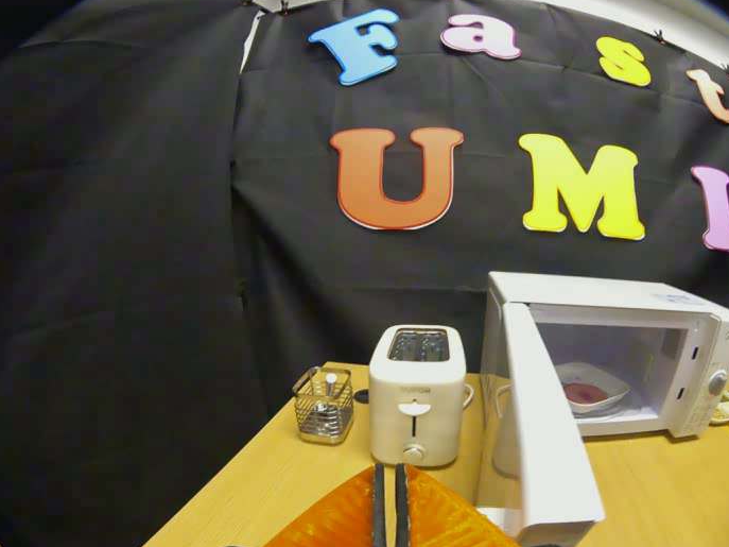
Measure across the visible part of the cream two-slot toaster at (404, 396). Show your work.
Real size: about 10.9 cm
Edge pixels: (369, 396), (465, 396)
Apparent size = 465 - 369 = 96 px
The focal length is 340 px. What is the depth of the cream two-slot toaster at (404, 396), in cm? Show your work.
Distance = focal length * real size / apparent size = 340 * 10.9 / 96 = 38.6 cm
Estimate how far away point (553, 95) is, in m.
0.60
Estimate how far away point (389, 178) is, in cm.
69.3
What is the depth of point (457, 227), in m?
0.71
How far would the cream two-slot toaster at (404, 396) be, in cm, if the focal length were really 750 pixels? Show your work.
Distance = focal length * real size / apparent size = 750 * 10.9 / 96 = 85.2 cm
